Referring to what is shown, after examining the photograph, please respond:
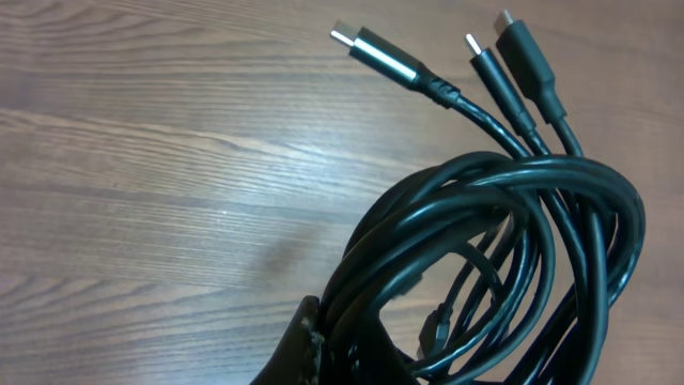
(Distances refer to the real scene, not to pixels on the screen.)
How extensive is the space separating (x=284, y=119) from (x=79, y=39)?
229mm

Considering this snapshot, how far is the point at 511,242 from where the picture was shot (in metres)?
0.111

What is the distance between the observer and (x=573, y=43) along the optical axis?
480mm

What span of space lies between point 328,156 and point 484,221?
0.321m

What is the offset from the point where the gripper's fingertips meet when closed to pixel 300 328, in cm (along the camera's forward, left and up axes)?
(-2.2, 0.8, 0.5)

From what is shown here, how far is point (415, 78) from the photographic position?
4.15 inches

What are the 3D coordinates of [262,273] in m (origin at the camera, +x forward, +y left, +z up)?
(0.376, 0.088, -0.087)

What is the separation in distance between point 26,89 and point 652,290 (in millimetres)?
787

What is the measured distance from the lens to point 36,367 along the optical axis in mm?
330

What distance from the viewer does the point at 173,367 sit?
35.1 cm

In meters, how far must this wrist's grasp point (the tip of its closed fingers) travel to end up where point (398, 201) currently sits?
0.035

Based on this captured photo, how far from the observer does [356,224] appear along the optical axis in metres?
0.399

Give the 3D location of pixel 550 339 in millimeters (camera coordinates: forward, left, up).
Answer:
(110, -66, -47)

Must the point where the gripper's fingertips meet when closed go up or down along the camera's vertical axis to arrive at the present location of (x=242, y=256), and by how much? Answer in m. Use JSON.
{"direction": "down", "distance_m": 0.034}

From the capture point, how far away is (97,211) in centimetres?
35.1

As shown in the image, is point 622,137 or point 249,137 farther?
point 622,137

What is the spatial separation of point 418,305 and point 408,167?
162 millimetres

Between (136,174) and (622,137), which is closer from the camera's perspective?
(136,174)

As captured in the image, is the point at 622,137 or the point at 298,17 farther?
the point at 622,137

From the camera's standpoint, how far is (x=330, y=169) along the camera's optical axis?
1.311ft

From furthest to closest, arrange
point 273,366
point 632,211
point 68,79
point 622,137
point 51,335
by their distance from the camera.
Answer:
point 622,137 → point 68,79 → point 51,335 → point 632,211 → point 273,366

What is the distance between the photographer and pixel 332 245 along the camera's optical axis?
39.2 centimetres

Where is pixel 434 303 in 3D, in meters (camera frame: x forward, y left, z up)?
(0.408, -0.107, -0.130)

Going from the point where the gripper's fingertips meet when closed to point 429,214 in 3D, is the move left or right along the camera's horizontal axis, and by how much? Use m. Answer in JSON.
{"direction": "right", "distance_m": 0.021}

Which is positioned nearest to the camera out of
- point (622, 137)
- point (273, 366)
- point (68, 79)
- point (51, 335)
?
point (273, 366)

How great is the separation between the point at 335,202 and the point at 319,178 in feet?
0.110
